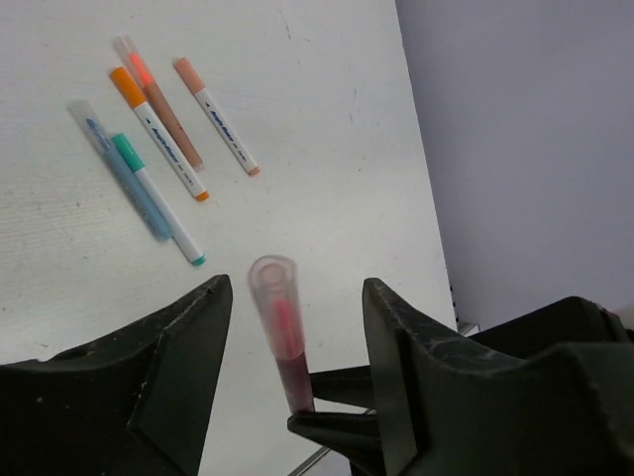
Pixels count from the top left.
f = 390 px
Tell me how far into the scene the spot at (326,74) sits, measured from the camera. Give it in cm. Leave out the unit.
49.4
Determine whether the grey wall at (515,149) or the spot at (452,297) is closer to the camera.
grey wall at (515,149)
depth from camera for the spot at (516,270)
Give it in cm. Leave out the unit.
64.8
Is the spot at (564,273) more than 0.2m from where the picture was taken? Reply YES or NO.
YES
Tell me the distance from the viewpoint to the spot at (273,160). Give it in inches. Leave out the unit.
16.4
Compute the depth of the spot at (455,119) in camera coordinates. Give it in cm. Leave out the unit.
66.5
